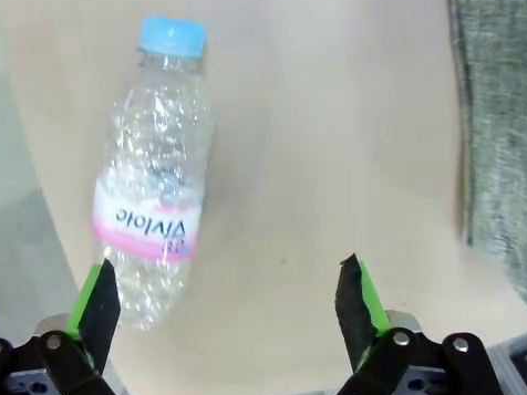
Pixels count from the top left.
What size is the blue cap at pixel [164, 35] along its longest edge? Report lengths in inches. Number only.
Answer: 1.2
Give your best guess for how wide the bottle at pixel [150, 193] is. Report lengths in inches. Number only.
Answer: 2.0
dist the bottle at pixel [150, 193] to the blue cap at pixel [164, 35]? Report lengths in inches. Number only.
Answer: 2.9
